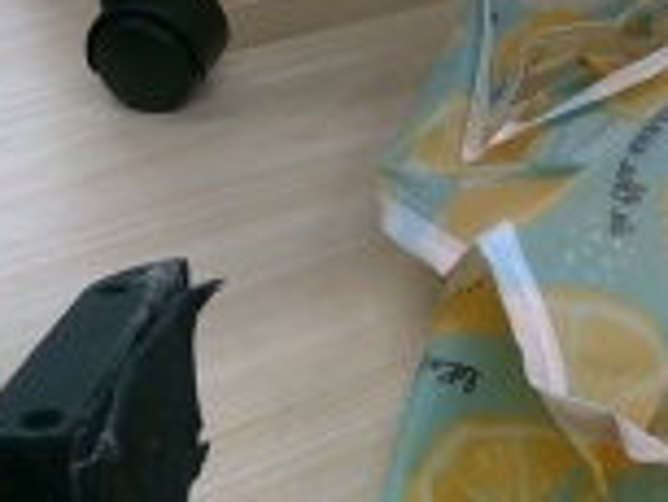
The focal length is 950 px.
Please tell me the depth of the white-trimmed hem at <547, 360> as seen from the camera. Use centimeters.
13.9

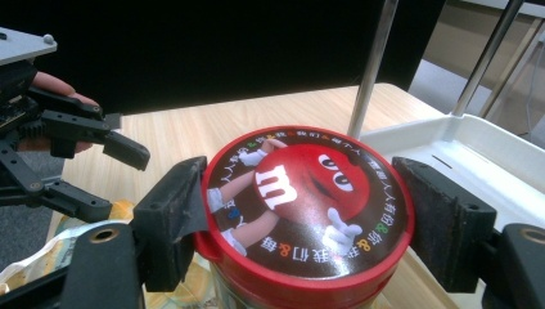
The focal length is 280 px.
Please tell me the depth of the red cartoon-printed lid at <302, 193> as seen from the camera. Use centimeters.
8.0

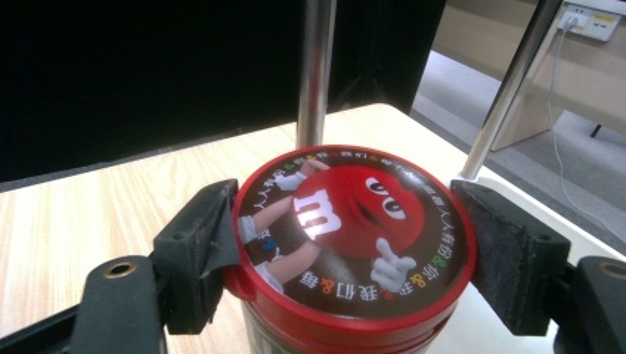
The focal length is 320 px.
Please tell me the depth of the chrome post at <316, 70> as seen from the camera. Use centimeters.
12.4

